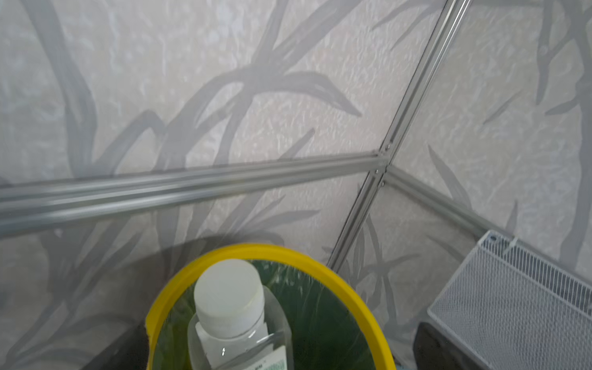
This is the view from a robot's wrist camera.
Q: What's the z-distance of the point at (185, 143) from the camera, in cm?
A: ~32.9cm
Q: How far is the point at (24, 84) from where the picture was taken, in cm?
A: ~20.6cm
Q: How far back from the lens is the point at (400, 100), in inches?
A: ~25.0in
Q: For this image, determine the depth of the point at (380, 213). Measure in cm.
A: ~73.0cm
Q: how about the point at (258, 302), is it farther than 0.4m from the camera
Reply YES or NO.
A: NO
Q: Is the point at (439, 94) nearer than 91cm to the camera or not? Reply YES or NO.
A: YES
